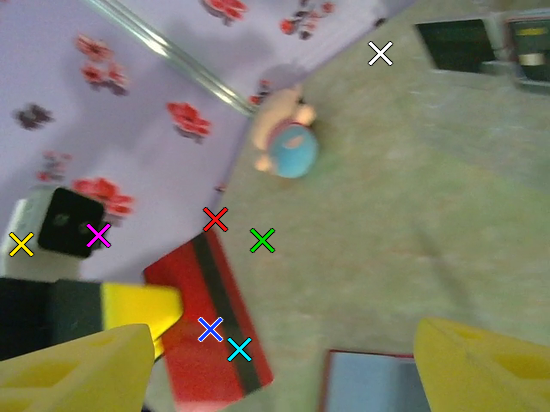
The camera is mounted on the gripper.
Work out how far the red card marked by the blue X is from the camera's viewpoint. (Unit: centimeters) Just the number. 16.5
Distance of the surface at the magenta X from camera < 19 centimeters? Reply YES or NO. NO
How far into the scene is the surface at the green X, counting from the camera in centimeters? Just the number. 54.8
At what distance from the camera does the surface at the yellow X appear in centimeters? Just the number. 19.8
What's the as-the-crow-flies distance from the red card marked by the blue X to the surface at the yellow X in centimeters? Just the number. 13.0
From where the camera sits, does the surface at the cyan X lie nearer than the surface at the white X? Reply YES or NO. YES
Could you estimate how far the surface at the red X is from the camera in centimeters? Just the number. 75.6
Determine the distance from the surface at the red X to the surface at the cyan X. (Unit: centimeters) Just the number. 61.3
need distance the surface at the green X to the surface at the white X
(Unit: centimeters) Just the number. 36.0
